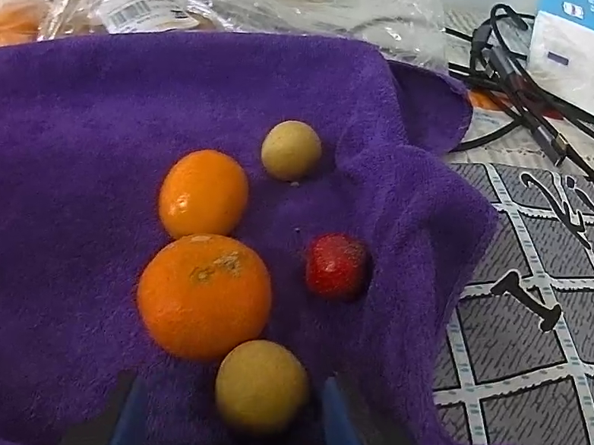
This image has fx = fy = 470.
Looking at the picture, is the red fruit located at column 337, row 259 down or up from the yellow-brown round fruit located at column 261, row 379? Just say which. -> Up.
From this view, does the yellow-brown round fruit located at column 261, row 379 appear narrower than 0.013 metres? -> No.
